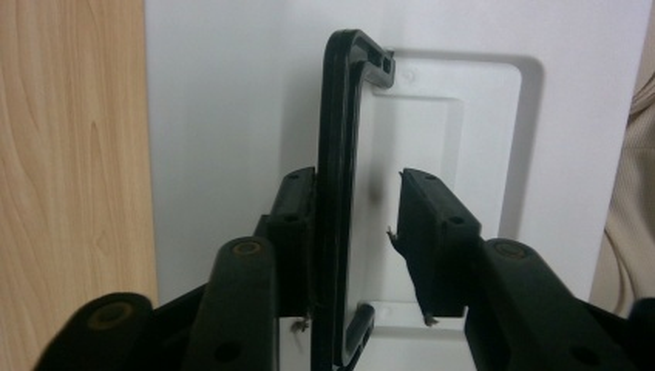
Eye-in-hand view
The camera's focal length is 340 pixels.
1. Checking: how far is point [68, 283] from my camera right now? Give it in inches. Round it.
12 in.
2. Between point [127, 156] and point [25, 110], how far is it? Give it in inches. Round it.
3 in.
3. Compute the depth of point [118, 45] in camera coordinates. Give it in inches. Round it.
10 in.
4. Tell me how far into the scene point [23, 313] sits, measured from the camera. Give it in inches. Round it.
12 in.
